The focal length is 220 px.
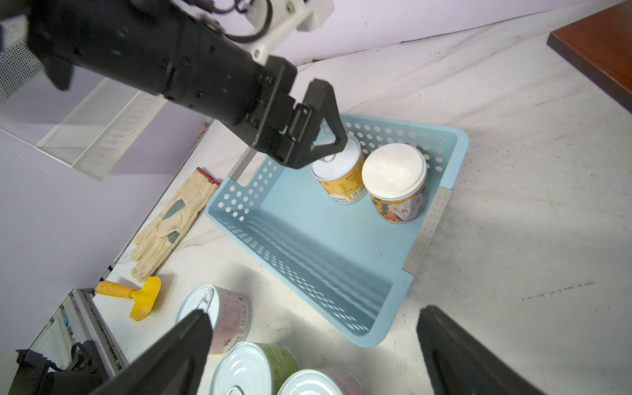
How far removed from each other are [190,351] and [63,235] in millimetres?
723

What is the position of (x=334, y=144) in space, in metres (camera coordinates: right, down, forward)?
(0.022, -0.044, 0.218)

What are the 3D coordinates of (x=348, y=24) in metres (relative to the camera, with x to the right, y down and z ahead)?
(0.077, -0.335, 0.473)

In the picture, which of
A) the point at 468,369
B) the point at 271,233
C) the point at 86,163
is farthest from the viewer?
the point at 86,163

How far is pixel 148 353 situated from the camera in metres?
0.071

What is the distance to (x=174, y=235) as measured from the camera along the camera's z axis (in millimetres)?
471

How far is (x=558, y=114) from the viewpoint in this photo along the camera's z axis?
0.264m

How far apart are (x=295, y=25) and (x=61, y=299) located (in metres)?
0.817

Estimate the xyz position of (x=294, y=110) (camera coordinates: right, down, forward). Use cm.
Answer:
(-1.4, -6.1, 17.5)

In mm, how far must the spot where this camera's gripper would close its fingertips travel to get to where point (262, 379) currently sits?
170

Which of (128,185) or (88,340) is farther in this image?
(128,185)

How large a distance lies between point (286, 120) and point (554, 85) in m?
0.355

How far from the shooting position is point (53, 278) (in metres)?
0.538

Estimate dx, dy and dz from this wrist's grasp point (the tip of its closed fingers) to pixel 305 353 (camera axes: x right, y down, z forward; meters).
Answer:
(-0.008, 0.126, 0.166)

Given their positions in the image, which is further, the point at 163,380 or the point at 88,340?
the point at 88,340

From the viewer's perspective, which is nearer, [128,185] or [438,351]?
[438,351]

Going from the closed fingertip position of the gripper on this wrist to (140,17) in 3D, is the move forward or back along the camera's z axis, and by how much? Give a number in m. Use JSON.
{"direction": "forward", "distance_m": 0.023}

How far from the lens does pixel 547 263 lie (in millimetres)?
207

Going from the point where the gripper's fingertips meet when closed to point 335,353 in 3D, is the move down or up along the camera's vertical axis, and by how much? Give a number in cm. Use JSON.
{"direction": "down", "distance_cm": 11.7}

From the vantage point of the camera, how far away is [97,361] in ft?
1.301

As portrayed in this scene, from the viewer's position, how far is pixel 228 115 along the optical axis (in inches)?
6.79

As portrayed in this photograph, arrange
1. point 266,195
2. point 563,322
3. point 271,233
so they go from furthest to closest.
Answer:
point 266,195 → point 271,233 → point 563,322

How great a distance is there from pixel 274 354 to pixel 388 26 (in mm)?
550

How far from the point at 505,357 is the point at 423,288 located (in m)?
0.076

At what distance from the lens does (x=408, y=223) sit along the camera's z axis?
278 millimetres

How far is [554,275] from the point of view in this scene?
201 millimetres

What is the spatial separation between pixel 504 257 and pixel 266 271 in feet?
0.963
